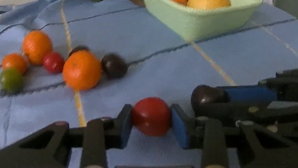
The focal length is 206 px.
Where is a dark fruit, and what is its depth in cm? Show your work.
Pixel: (114, 66)
Edge pixels: (107, 53), (120, 78)
Size in the image = sqrt((120 - 107)**2 + (78 - 53)**2) = 28 px
Real size ~ 2.8 cm
Distance from the camera = focal length * real size / size in the image = 206 * 2.8 / 28 = 20.6 cm
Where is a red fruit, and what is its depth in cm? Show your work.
Pixel: (151, 116)
Edge pixels: (151, 97), (151, 136)
Size in the image = 136 - 97 = 39 px
Real size ~ 2.8 cm
Distance from the camera = focal length * real size / size in the image = 206 * 2.8 / 39 = 14.8 cm
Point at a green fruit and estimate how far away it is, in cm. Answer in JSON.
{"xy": [11, 80], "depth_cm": 17.4}
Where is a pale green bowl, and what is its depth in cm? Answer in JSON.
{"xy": [204, 19], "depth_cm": 25.0}
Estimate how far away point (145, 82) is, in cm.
20.7
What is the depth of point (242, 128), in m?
0.089
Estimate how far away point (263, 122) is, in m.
0.109
